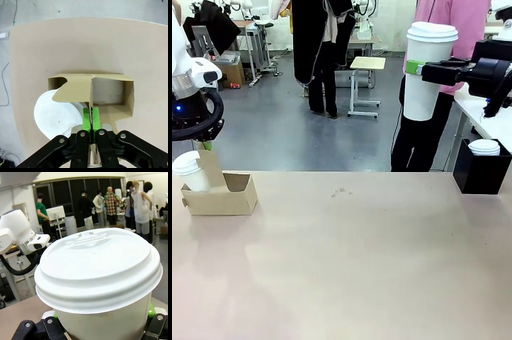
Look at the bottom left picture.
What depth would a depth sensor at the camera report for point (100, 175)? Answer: Somewhere near 22.3 feet.
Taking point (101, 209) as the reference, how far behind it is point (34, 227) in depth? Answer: My estimate is 3.2 feet.
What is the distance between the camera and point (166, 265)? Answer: 8.5 feet, roughly.
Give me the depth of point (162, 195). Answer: Point (162, 195) sits about 18.5 feet away.
